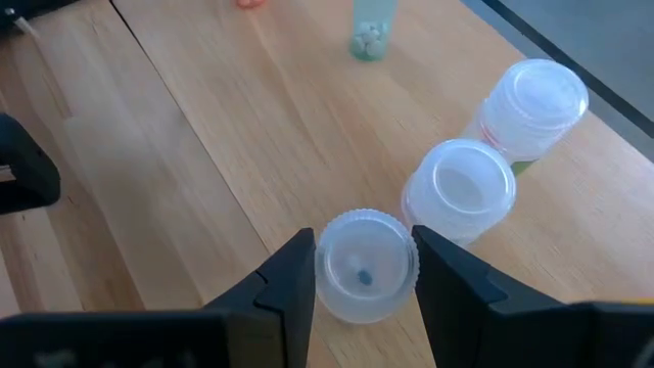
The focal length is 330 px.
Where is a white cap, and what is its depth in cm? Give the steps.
Position in the image: (366, 251)
Edges: (367, 210), (367, 322)
Size in pixels = 322 - 210 = 112 px
Physical size ~ 3.3 cm
Depth = focal length * physical size / size in pixels = 330 * 3.3 / 112 = 9.7 cm
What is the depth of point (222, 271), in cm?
29.4
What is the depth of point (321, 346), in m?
0.143
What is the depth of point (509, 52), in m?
0.206
